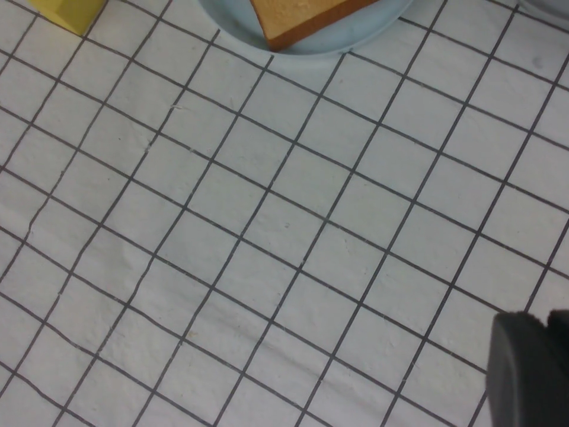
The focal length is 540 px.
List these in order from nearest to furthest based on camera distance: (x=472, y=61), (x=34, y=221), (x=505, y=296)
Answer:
(x=505, y=296) < (x=472, y=61) < (x=34, y=221)

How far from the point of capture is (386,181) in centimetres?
37.9

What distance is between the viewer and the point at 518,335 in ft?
0.312

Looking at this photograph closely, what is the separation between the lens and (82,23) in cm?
44.8

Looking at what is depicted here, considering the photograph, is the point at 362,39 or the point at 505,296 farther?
the point at 362,39

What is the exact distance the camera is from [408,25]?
40.2cm

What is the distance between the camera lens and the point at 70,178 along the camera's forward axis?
1.407 feet

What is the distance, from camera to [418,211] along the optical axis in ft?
1.213

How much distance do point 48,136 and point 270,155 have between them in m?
0.181

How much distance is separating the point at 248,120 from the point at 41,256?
186 mm

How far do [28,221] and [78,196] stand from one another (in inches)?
1.71

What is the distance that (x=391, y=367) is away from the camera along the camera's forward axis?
13.82 inches

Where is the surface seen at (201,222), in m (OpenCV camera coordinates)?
(-0.061, 0.006, 0.400)

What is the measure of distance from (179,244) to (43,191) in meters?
0.120

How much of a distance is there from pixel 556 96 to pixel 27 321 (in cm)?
41.4

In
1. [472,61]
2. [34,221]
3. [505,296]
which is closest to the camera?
[505,296]

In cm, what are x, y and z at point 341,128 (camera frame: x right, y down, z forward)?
(4.2, -6.2, 39.4)

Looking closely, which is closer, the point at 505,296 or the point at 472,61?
the point at 505,296

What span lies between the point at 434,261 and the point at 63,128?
30.5 centimetres

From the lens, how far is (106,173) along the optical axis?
0.424 metres

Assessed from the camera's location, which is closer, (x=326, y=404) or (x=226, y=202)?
(x=326, y=404)

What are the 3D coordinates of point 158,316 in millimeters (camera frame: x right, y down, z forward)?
(-90, 74, 391)

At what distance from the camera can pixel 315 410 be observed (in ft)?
1.167
